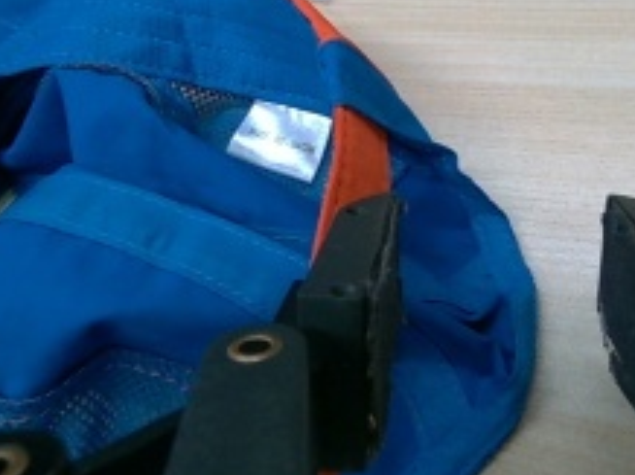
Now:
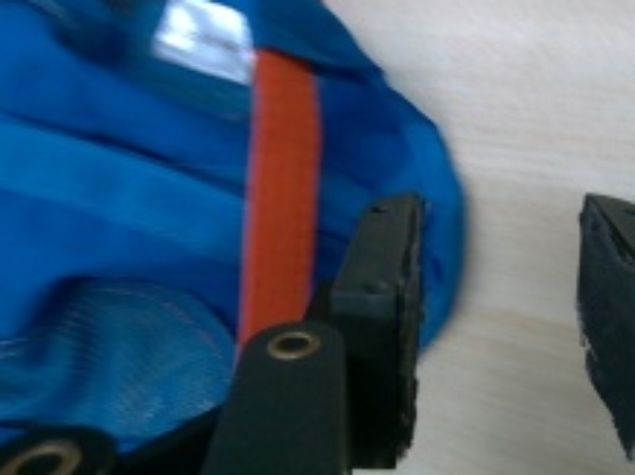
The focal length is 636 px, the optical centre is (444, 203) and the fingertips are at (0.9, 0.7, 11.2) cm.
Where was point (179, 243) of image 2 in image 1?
[229, 295]
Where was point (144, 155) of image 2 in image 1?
[210, 213]
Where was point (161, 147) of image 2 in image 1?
[230, 208]
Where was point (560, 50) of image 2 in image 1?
[634, 150]
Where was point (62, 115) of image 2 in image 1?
[136, 174]
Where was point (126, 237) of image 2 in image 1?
[174, 286]
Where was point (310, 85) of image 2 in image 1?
[383, 152]
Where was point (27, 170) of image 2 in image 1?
[88, 212]
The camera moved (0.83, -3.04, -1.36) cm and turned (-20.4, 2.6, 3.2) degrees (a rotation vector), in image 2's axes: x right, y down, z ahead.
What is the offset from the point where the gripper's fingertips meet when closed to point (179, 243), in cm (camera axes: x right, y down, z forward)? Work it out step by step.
Match in image 1: (229, 295)
Lens distortion: small
Corrected for the turn = (229, 295) rotated by (20.4, -2.6, -3.2) degrees = (193, 79)
Disparity in y = 79 - 243 = -164 px
Pixels from centre = 79 - 203 = -124 px
Depth = (focal length * move down - pixels from centre * move ahead) / disparity = (636 * (-3.04) - (-124) * (-1.36)) / (-164) = (-1933.44 - 168.64) / (-164) = -2102.08 / (-164) = 12.8 cm
Right of the camera = (x - centre x) * depth / focal length = (179 - 444) * 12.8 / 636 = -5.3 cm
Down from the camera = (y - centre y) * depth / focal length = (243 - 203) * 12.8 / 636 = 0.8 cm
From the fingertips = (right, down, depth) - fingertips = (-5.3, 0.8, 12.8) - (0.9, 0.7, 11.2) = (-6.2, 0.1, 1.6) cm
Would the fingertips close on that exact spot? no
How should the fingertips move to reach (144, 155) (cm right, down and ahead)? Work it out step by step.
Match in image 1: (210, 213)
Lens distortion: small
Corrected for the turn = (210, 213) rotated by (20.4, -2.6, -3.2) degrees = (156, -9)
Disparity in y = -9 - 155 = -164 px
Pixels from centre = -9 - 203 = -212 px
Depth = (focal length * move down - pixels from centre * move ahead) / disparity = (636 * (-3.04) - (-212) * (-1.36)) / (-164) = (-1933.44 - 288.32) / (-164) = -2221.76 / (-164) = 13.5 cm
Right of the camera = (x - centre x) * depth / focal length = (144 - 444) * 13.5 / 636 = -6.4 cm
Down from the camera = (y - centre y) * depth / focal length = (155 - 203) * 13.5 / 636 = -1.0 cm
From the fingertips = (right, down, depth) - fingertips = (-6.4, -1.0, 13.5) - (0.9, 0.7, 11.2) = (-7.3, -1.7, 2.3) cm
Would the fingertips close on that exact spot? no
